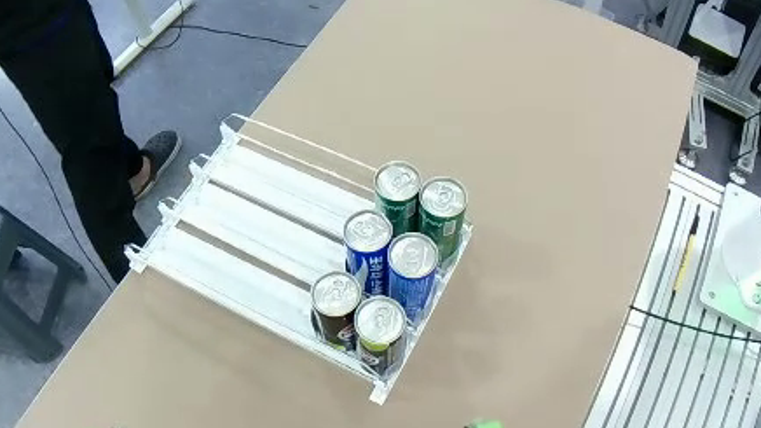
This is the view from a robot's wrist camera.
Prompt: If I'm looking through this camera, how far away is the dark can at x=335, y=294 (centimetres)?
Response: Approximately 63.7 cm

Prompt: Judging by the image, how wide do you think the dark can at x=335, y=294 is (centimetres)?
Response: Approximately 4.4 cm

